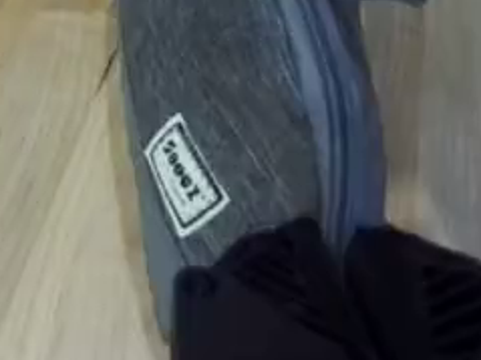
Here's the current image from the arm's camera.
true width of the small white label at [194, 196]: 2 cm.
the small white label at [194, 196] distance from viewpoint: 23 cm.
